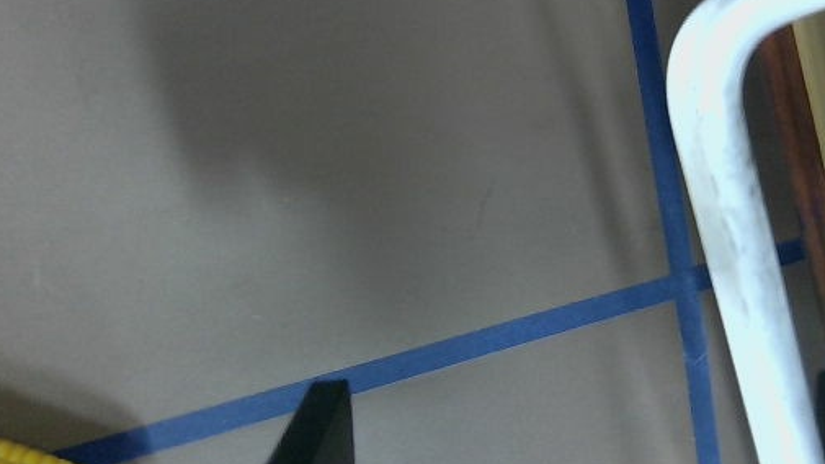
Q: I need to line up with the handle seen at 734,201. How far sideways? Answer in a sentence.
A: The arm's lateral step to align the jaws with the handle seen at 734,201 is 2.5 cm to the right.
